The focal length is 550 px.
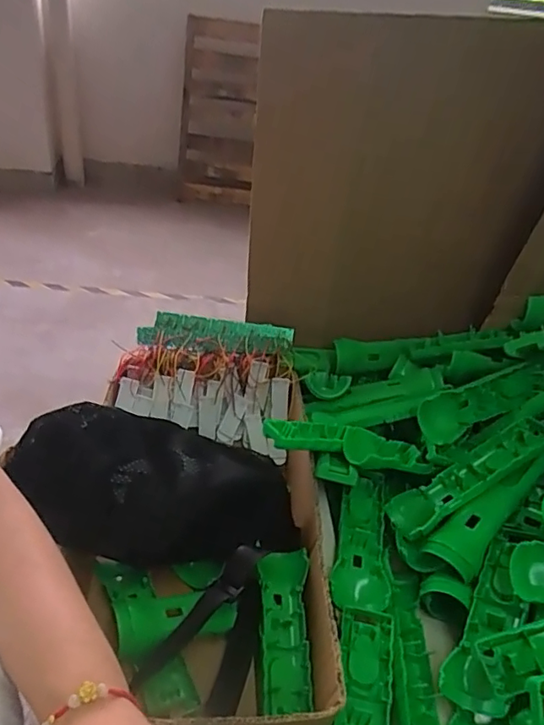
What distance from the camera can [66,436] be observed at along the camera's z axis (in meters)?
0.43

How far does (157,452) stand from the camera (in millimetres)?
473

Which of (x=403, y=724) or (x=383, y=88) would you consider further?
(x=383, y=88)

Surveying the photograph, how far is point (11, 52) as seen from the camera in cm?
139.8

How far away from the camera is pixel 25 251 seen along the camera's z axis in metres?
1.77

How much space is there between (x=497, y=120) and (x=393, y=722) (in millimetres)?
554

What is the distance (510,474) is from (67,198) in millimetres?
1836

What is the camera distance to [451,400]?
1.793 feet

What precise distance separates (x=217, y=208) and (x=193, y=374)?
1701mm

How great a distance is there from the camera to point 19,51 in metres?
1.40

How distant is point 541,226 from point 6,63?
1379mm

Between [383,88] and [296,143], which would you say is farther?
[296,143]

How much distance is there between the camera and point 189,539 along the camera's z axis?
17.64 inches

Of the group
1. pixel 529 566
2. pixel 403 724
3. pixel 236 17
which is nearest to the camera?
pixel 403 724

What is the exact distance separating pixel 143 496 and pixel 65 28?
131.0cm

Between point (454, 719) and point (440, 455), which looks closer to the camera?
point (454, 719)

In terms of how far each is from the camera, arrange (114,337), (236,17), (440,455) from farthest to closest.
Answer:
(114,337), (236,17), (440,455)

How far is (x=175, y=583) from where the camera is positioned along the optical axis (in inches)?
19.30

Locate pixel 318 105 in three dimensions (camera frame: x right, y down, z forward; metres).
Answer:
(0.043, -0.260, 0.630)

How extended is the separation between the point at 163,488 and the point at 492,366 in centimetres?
36.7

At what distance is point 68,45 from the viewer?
1401 mm

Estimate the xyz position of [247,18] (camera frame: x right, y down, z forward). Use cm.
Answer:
(-7.6, -88.4, 160.8)

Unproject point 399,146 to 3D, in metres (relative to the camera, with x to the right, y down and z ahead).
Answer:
(0.131, -0.224, 0.656)
